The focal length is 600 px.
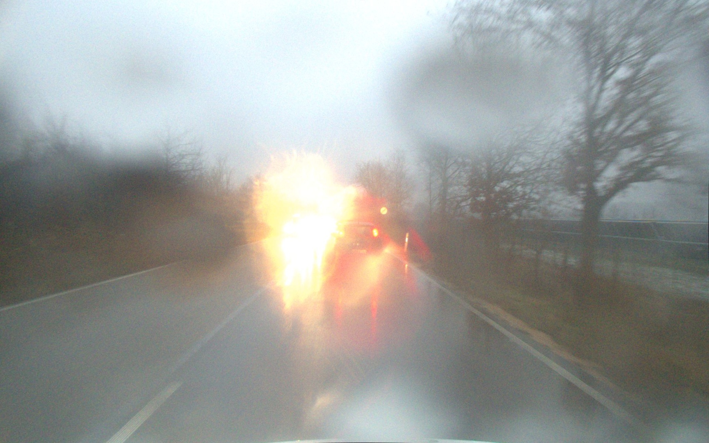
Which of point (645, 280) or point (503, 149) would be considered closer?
point (645, 280)

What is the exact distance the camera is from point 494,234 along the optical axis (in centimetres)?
2821

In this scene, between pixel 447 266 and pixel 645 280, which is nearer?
pixel 447 266

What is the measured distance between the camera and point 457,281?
1548 cm

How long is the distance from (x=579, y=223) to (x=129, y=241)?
728 inches

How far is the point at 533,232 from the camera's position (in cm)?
2247

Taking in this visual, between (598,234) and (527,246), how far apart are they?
12.9 m

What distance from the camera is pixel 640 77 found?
42.8 ft

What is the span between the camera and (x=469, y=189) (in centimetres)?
3033

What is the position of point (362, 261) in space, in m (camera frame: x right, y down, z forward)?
(0.08, 1.35, 19.17)

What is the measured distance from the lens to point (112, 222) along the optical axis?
25.5 m

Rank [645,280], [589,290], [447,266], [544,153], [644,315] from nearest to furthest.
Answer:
[589,290] < [644,315] < [447,266] < [645,280] < [544,153]

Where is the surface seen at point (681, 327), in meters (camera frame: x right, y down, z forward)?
(6.70, 2.18, 12.45)

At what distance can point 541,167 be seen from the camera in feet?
86.7

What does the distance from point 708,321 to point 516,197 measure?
15.1 meters

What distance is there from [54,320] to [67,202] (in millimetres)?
14386

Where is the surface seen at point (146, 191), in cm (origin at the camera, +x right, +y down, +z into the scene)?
(-1101, -131, 3071)

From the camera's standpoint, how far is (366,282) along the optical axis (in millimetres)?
19154

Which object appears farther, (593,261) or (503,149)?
(503,149)

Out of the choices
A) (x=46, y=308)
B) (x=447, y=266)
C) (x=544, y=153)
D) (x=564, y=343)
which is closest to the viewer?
(x=564, y=343)

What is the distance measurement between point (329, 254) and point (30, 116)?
10826 mm

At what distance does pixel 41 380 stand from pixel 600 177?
11.3m

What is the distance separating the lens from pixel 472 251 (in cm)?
3255
